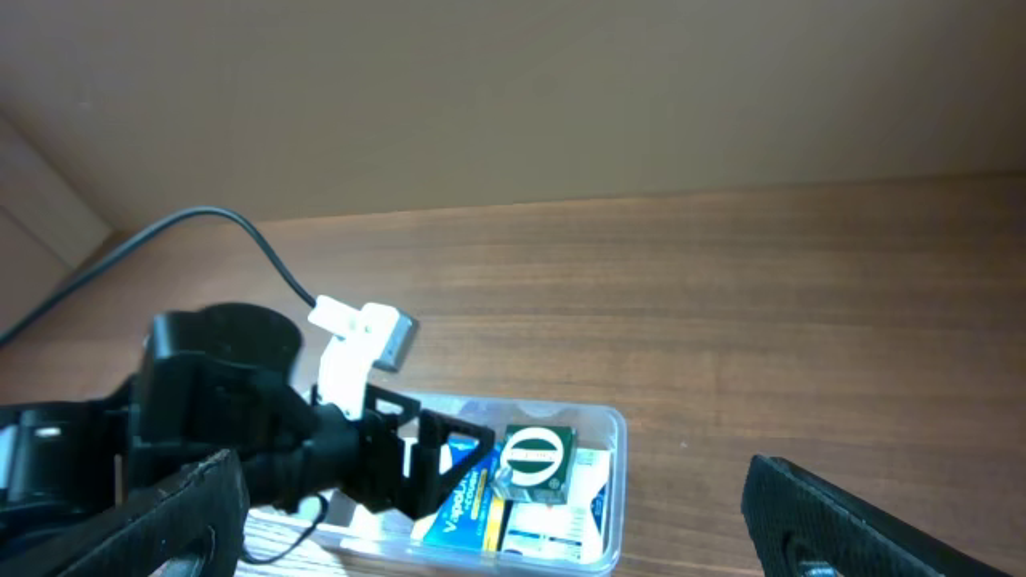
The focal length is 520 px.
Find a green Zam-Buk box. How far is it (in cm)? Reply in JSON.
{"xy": [533, 478], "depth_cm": 43.5}
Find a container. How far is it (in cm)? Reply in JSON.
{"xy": [372, 536], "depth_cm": 46.7}
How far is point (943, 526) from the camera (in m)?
0.414
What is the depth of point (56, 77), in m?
0.783
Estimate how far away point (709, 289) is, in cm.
63.1
